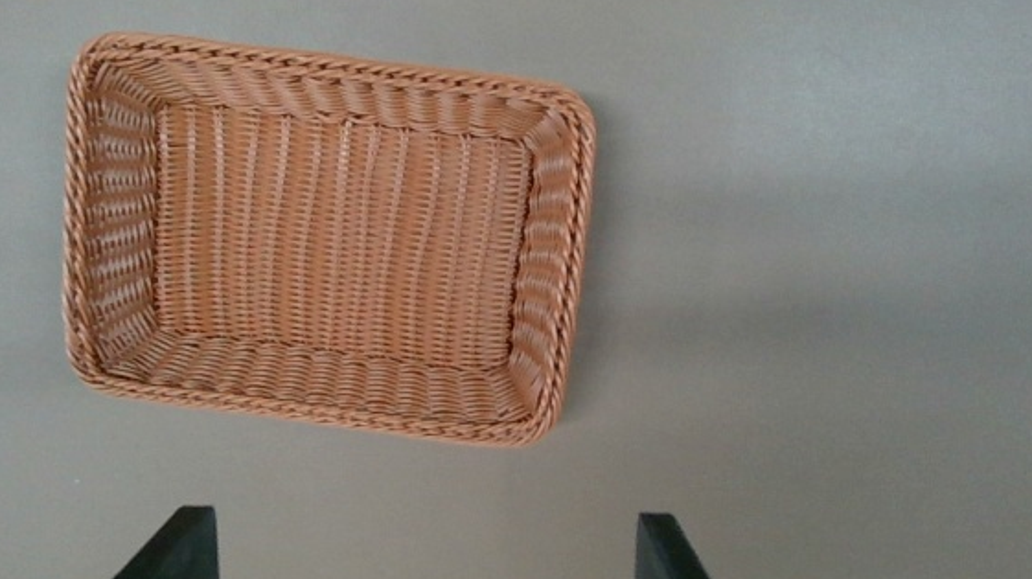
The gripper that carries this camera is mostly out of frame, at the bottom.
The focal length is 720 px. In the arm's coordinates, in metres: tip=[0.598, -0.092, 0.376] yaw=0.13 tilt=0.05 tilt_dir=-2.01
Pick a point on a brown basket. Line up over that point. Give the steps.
Brown basket: at (313, 236)
Spot straight below the gripper: (473, 300)
Error right in the picture ≈ -0.118 m
Error up in the picture ≈ 0.051 m
Picture right, in the arm's axes = (cos(yaw), sin(yaw)) = (cos(0.13), sin(0.13)) = (0.992, 0.130)
Picture up, in the arm's axes = (-sin(yaw), cos(yaw)) = (-0.130, 0.992)
Move = error right * picture right + error up * picture up = -0.118 * (0.992, 0.130) + 0.051 * (-0.130, 0.992) = (-0.124, 0.035) m
New position = tip + move = (0.598, -0.092) + (-0.124, 0.035) = (0.474, -0.057) m
Length of the move = sqrt((-0.124)^2 + 0.035^2) = 0.129 m
Lined up to begin with (within 0.02 m)? 0.129 >= 0.02, so no
